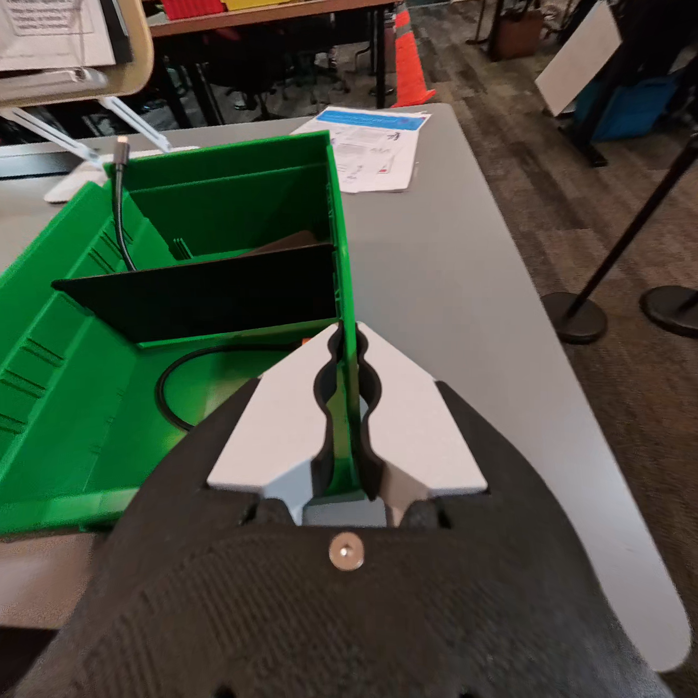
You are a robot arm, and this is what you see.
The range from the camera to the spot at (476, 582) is 46 millimetres.
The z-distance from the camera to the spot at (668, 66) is 1568 millimetres.
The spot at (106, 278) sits 198 millimetres from the camera.
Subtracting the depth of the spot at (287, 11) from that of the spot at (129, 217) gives -907 millimetres.
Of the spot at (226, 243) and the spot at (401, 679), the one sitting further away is the spot at (226, 243).
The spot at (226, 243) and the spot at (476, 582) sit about 360 millimetres from each other.
